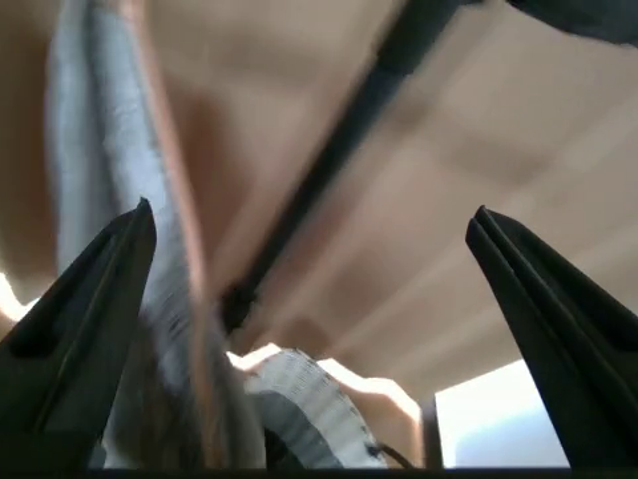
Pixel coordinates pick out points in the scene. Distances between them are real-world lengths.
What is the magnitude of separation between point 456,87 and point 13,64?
0.46 meters

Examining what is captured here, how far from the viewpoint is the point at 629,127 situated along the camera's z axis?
1.774ft

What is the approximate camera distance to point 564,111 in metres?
0.51

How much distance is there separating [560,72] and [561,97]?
0.131 ft

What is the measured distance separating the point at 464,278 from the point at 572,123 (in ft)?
1.32

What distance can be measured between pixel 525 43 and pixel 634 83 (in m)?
0.15

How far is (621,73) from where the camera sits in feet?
1.54

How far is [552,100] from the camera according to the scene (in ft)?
1.63

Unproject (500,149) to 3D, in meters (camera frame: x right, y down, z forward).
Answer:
(0.227, -0.113, 0.564)

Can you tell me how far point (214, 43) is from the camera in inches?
15.86

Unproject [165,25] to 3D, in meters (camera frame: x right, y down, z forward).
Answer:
(-0.142, -0.198, 0.387)

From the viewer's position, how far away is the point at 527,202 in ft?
2.20

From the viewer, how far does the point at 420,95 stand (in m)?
0.48

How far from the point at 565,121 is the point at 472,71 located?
152 mm

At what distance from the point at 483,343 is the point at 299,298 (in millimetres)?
444

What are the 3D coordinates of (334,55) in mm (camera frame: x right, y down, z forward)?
(14, -181, 427)

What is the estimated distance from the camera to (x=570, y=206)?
2.239 ft

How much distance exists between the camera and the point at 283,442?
0.83 m
